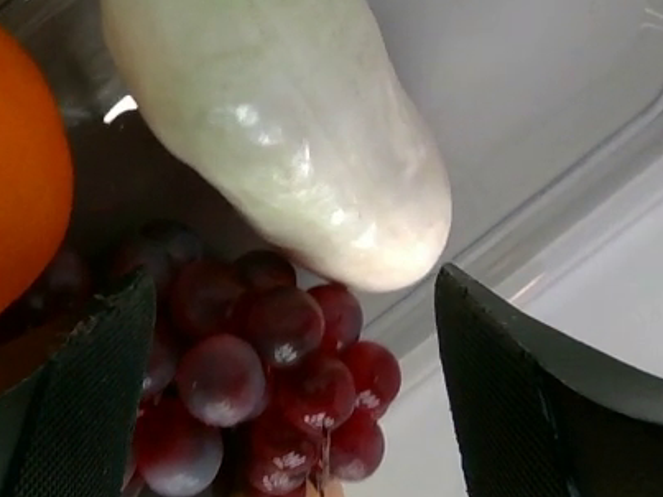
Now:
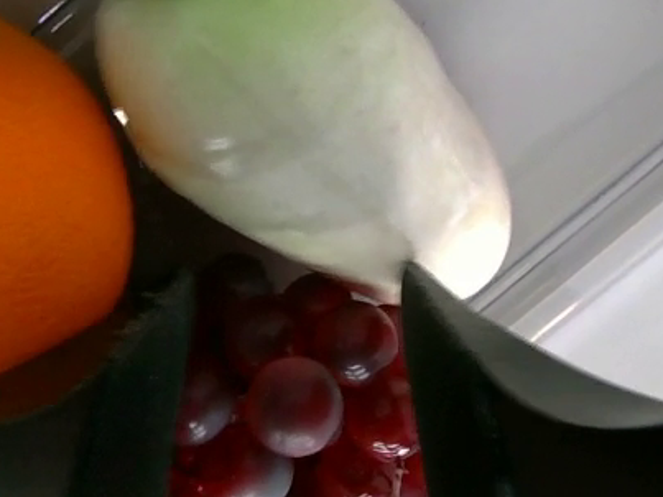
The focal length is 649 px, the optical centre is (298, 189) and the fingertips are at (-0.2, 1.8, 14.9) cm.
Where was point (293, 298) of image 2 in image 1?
[241, 269]
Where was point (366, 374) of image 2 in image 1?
[294, 354]
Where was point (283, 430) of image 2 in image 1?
[213, 404]
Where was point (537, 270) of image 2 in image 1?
[502, 244]
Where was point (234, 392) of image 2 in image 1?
[178, 352]
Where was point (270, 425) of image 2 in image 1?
[201, 400]
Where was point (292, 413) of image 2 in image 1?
[221, 389]
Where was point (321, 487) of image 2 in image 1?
[255, 448]
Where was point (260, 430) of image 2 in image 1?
[191, 403]
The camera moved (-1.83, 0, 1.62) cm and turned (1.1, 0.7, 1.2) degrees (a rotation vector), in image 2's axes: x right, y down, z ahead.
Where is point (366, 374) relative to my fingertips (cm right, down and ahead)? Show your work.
Match in image 1: (294, 354)
Lens distortion: small
Corrected for the turn = (294, 354) rotated by (-1.1, -0.7, -1.2) degrees = (290, 367)
Disparity in x = 290 - 366 = -76 px
Pixels from centre = 290 - 298 = -8 px
Depth = (focal length * move right - pixels from centre * move ahead) / disparity = (649 * (-1.83) - (-8) * 1.62) / (-76) = (-1187.67 - (-12.96)) / (-76) = -1174.71 / (-76) = 15.5 cm
Right of the camera = (x - centre x) * depth / focal length = (366 - 298) * 15.5 / 649 = 1.6 cm
Down from the camera = (y - centre y) * depth / focal length = (374 - 189) * 15.5 / 649 = 4.4 cm
Offset = (right, down, depth) - fingertips = (1.6, 4.4, 15.5) - (-0.2, 1.8, 14.9) = (1.8, 2.6, 0.6) cm
Is that point where the fingertips would close? no
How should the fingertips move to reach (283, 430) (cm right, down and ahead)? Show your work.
Match in image 1: (213, 404)
Lens distortion: small
Corrected for the turn = (213, 404) rotated by (-1.1, -0.7, -1.2) degrees = (209, 420)
Disparity in x = 209 - 283 = -74 px
Pixels from centre = 209 - 298 = -89 px
Depth = (focal length * move right - pixels from centre * move ahead) / disparity = (649 * (-1.83) - (-89) * 1.62) / (-74) = (-1187.67 - (-144.18)) / (-74) = -1043.49 / (-74) = 14.1 cm
Right of the camera = (x - centre x) * depth / focal length = (283 - 298) * 14.1 / 649 = -0.3 cm
Down from the camera = (y - centre y) * depth / focal length = (430 - 189) * 14.1 / 649 = 5.2 cm
Offset = (right, down, depth) - fingertips = (-0.3, 5.2, 14.1) - (-0.2, 1.8, 14.9) = (-0.1, 3.4, -0.8) cm
Is that point where the fingertips would close? maybe
